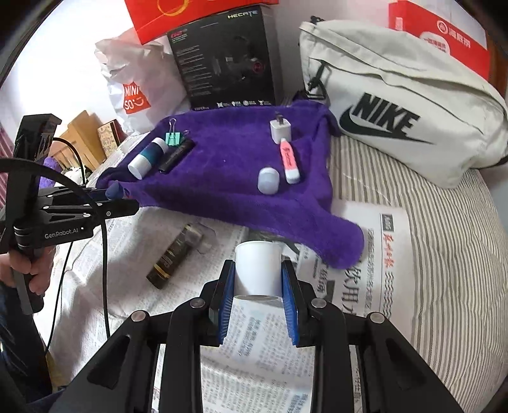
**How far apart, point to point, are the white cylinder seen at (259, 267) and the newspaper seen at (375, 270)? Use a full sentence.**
A string stretched from the white cylinder to the newspaper would measure 4.6 in.

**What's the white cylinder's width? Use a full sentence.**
The estimated width of the white cylinder is 1.0 in.

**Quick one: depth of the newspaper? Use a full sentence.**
Along the camera's viewing axis, the newspaper is 5.9 in out.

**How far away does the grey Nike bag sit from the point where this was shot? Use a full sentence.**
The distance from the camera to the grey Nike bag is 6.5 in.

